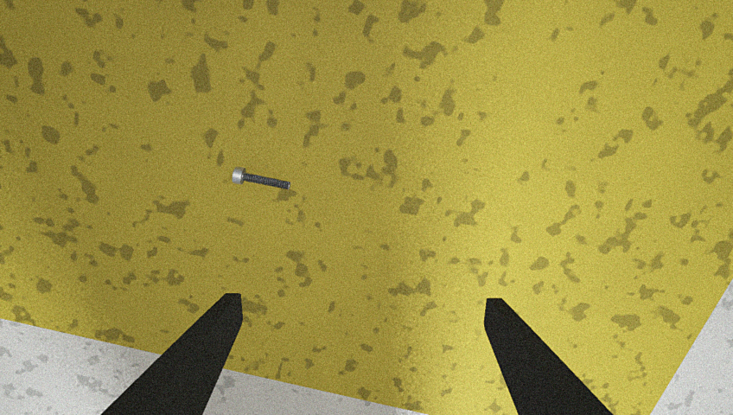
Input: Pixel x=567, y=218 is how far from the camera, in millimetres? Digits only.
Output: 186
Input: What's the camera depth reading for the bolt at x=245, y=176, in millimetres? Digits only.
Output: 174
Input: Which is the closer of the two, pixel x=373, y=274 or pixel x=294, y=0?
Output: pixel x=294, y=0
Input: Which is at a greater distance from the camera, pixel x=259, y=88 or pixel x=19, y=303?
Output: pixel x=19, y=303
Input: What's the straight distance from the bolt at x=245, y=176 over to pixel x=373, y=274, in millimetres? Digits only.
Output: 75
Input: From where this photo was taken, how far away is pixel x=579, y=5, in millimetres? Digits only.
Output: 160
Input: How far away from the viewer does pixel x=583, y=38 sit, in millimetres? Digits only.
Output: 163
